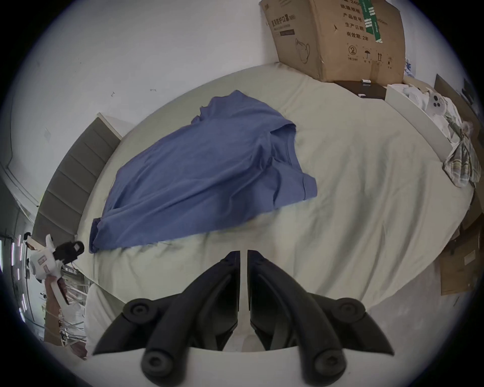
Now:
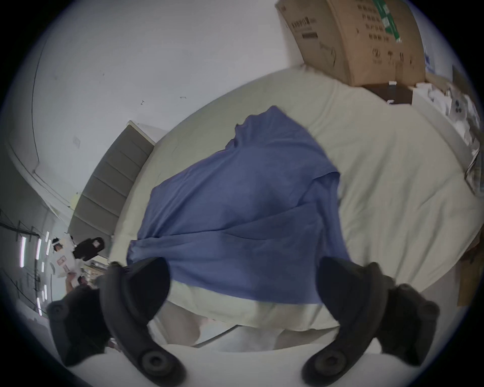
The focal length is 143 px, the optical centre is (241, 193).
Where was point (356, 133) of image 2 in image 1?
[323, 119]
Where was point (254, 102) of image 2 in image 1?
[221, 93]
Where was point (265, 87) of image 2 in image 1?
[235, 80]
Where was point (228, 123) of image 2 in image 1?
[192, 113]
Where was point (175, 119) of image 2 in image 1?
[143, 112]
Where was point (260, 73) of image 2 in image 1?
[232, 69]
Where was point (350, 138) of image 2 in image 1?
[315, 123]
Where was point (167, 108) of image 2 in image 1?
[136, 100]
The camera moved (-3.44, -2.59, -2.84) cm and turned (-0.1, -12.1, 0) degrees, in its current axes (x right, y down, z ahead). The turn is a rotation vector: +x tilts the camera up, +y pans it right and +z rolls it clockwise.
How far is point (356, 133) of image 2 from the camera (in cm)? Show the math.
Match in image 1: (323, 119)
Lens distortion: too large to triangulate
Depth: about 23.5 cm
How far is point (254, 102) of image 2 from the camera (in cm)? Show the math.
Match in image 1: (221, 93)
Lens distortion: too large to triangulate
Depth: about 53.8 cm
